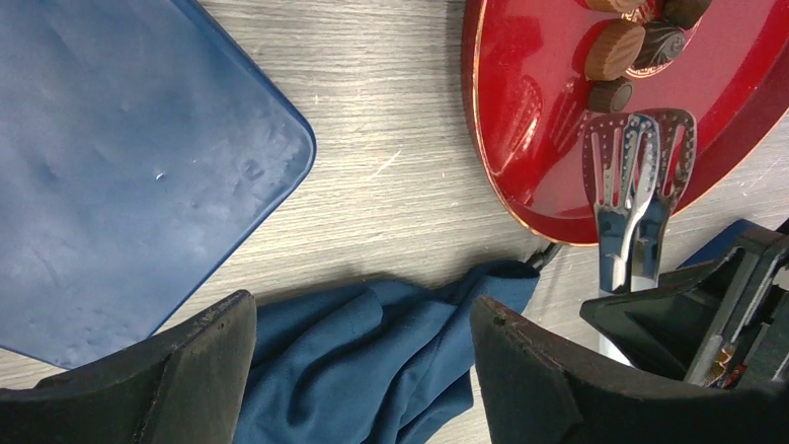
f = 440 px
Say whether the arm needs to shift left or right to align with the chocolate at 617,52. Return JSON.
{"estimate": "right"}
Estimate the left/right move needed to align the gripper with the red tray at 527,101. Report lengths in inches. Return JSON. Positive means right.
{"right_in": 3.9}
depth from camera for the chocolate at 617,52
Report lengths in inches. Return JSON.
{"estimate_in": 9.9}
Question for the scene: gripper goes 12 inches ahead in its facing direction — is the red tray at 527,101 still beyond it? Return JSON.
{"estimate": false}
